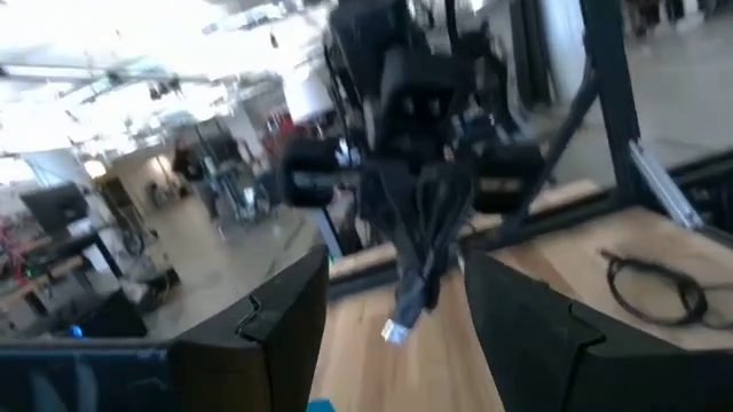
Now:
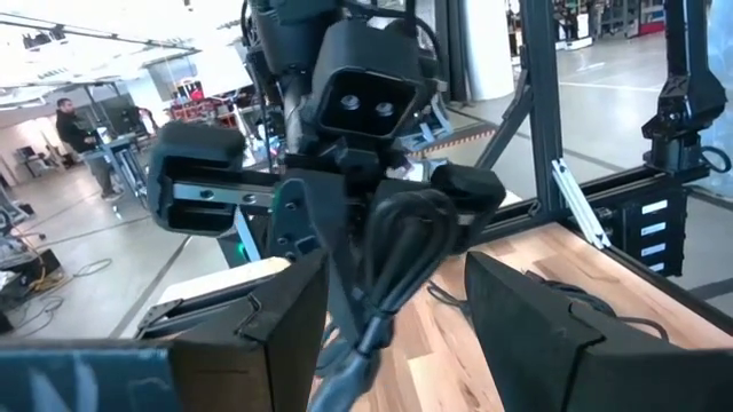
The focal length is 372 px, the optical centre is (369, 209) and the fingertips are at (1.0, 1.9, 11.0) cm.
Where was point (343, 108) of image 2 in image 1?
[403, 110]
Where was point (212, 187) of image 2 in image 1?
[318, 175]
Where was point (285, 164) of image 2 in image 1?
[365, 157]
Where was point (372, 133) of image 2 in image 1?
[426, 125]
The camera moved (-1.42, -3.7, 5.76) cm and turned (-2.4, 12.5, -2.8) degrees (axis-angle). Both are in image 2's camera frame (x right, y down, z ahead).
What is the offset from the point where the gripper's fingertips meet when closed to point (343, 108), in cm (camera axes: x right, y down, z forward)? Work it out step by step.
Match in image 1: (403, 110)
Lens distortion: small
Without the rotation = (403, 110) rotated by (2.4, -12.5, 2.8) degrees = (327, 93)
Disparity in x = 327 - 343 = -16 px
Pixels from centre = 327 - 369 = -42 px
Depth = (focal length · move right - pixels from centre · move ahead) / disparity = (372 · (-1.42) - (-42) · 5.76) / (-16) = (-528.24 - (-241.92)) / (-16) = -286.32 / (-16) = 17.9 cm
Right of the camera = (x - centre x) · depth / focal length = (343 - 369) · 17.9 / 372 = -1.3 cm
Down from the camera = (y - centre y) · depth / focal length = (108 - 209) · 17.9 / 372 = -4.9 cm
From the fingertips = (right, down, depth) - fingertips = (-1.3, -4.9, 17.9) - (1.0, 1.9, 11.0) = (-2.3, -6.8, 6.9) cm
Is that point where the fingertips would close? no
